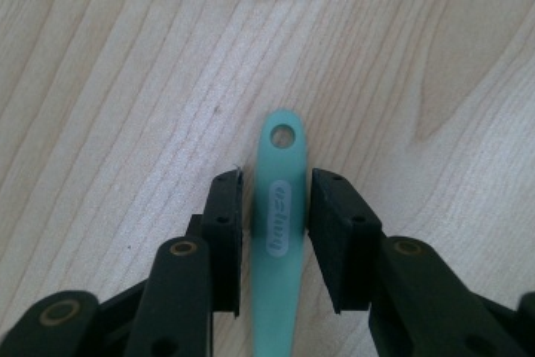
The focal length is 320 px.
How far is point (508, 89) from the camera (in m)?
0.106
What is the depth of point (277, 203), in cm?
9.0
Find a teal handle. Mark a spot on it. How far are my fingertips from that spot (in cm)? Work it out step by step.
Where the fingertips would meet: at (271, 200), depth ~ 11.4 cm
Teal handle: at (281, 161), depth ~ 9.0 cm
Forward = object depth - fingertip depth = 9.0 - 11.4 = -2.4 cm
Right of the fingertips ~ 0.1 cm
Down from the fingertips ~ -1.2 cm
Distance = sqrt(forward**2 + right**2 + down**2) = sqrt((-2.4)**2 + 0.1**2 + (-1.2)**2) = 2.7 cm
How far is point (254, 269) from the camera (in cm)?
9.3
